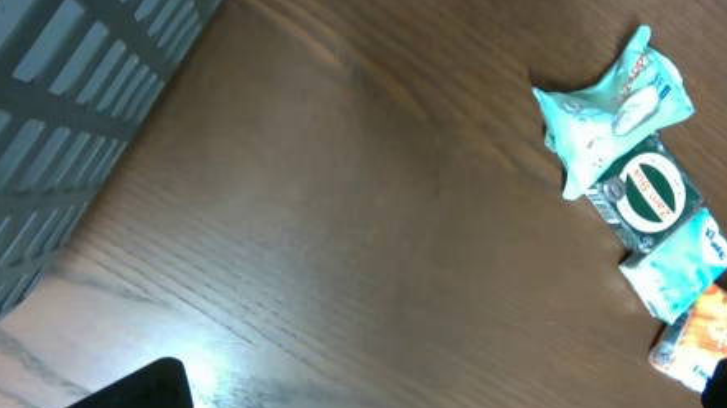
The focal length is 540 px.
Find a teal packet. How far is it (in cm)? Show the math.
Pixel: (601, 117)
Edges: (548, 147), (677, 72)
Apparent span = sqrt((677 - 548)^2 + (147 - 72)^2) = 149 px
Actual span: about 10.6 cm
Distance = focal length * actual span / apparent span = 540 * 10.6 / 149 = 38.4 cm
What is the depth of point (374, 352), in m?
0.354
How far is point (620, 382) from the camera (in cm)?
39.8
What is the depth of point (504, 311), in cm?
37.6
